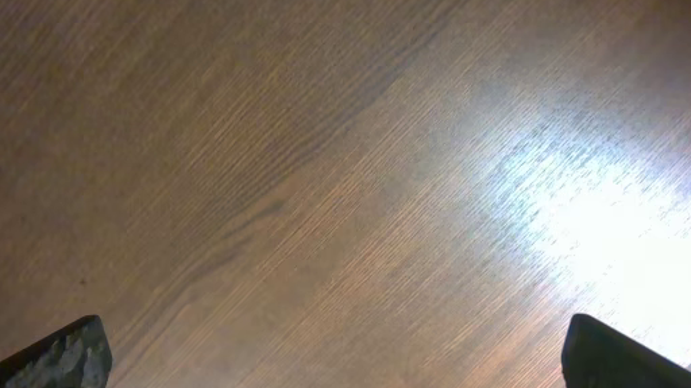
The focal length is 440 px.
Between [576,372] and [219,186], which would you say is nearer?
[576,372]

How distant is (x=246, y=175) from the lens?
306 millimetres

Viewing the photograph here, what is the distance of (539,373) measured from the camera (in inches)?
15.14

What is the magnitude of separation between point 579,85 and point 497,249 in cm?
13.7

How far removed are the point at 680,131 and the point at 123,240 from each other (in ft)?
1.399

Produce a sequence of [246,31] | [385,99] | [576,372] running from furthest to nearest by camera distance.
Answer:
[385,99]
[246,31]
[576,372]

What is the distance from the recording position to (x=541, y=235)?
1.142 feet

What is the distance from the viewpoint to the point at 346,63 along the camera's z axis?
0.965 feet

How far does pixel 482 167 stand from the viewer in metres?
0.326

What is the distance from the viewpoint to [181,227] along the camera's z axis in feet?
1.019

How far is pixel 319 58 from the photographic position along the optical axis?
0.955 feet

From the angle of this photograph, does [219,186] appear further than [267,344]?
No

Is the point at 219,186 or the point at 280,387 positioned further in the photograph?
the point at 280,387

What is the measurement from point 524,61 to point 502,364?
0.817ft

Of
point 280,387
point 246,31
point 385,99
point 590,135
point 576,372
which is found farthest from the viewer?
point 280,387

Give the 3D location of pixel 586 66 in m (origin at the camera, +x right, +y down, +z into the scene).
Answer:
(0.175, -0.093, 0.315)

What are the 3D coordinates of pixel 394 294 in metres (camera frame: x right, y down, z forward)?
(0.038, 0.078, 0.346)

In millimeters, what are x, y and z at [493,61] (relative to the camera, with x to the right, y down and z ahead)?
(104, -94, 306)

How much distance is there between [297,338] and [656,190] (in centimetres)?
30.8

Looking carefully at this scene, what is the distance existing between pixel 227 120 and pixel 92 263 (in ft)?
0.467

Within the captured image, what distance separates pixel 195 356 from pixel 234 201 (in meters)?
0.129

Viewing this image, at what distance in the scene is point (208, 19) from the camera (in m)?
0.276

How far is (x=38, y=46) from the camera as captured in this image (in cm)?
26.8
